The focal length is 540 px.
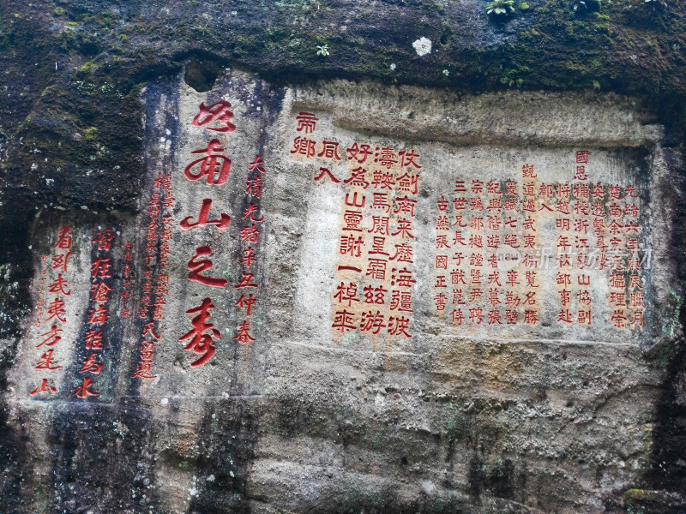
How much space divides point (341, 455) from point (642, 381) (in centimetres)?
288

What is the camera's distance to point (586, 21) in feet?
18.0

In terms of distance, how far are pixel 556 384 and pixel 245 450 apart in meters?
2.94

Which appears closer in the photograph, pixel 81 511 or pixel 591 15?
pixel 81 511

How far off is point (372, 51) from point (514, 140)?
1.69 meters

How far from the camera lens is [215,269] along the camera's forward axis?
506cm

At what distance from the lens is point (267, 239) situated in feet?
16.9

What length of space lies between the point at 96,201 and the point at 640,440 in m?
5.44

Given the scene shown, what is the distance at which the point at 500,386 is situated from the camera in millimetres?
5105

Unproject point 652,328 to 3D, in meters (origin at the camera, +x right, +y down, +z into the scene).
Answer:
(2.94, 0.68, 5.14)

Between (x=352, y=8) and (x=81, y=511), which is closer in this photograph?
(x=81, y=511)

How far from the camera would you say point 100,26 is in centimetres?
552

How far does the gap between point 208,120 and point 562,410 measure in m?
4.35

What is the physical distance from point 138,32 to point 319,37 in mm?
1827

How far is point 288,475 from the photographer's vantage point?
4832mm

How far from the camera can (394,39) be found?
545 centimetres

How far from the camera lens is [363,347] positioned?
514 cm

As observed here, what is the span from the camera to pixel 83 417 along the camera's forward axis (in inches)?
188

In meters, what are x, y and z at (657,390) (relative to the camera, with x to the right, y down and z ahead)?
(2.92, 1.24, 5.05)

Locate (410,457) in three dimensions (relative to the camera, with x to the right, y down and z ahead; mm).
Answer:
(615, 1836, 4957)
